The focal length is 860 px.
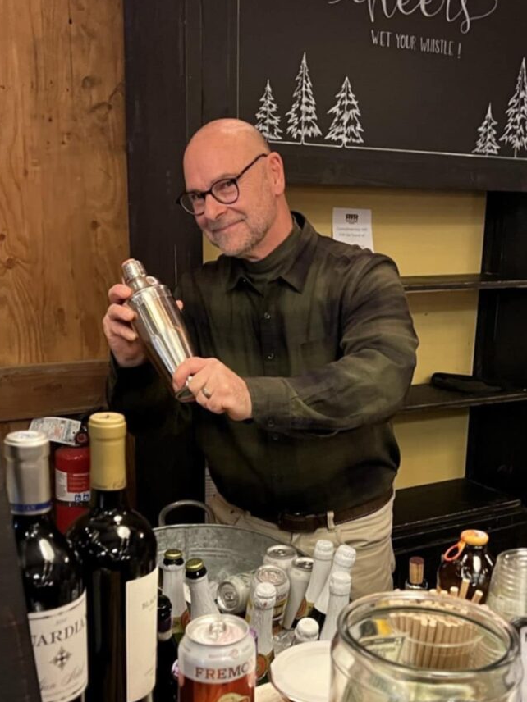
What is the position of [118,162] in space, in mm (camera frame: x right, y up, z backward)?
(-399, 518, -2464)

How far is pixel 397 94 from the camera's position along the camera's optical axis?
245 cm

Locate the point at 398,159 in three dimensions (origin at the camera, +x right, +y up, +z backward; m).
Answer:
(0.38, 0.53, -2.45)

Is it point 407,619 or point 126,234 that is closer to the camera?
point 407,619

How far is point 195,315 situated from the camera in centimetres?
213

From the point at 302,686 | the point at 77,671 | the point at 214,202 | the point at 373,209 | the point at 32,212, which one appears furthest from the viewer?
the point at 373,209

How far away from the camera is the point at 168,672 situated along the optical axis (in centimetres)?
112

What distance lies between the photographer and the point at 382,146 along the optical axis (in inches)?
95.5

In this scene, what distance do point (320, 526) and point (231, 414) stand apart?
0.71 metres

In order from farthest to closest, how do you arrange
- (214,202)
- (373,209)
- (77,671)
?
(373,209)
(214,202)
(77,671)

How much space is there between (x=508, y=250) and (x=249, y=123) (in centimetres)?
128

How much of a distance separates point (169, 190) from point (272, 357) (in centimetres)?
49

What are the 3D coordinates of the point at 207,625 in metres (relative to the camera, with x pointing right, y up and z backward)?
(-0.06, -0.28, -0.85)

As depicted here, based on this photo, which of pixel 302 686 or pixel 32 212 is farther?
pixel 32 212

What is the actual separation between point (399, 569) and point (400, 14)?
5.35ft

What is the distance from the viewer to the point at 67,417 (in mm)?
2483

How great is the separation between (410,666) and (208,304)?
140 centimetres

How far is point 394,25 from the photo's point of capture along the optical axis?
241cm

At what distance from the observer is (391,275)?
2.03 metres

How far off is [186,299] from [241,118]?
0.47 meters

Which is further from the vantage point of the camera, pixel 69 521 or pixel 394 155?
pixel 394 155

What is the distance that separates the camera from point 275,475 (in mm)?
2040

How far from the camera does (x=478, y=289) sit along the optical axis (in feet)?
9.28
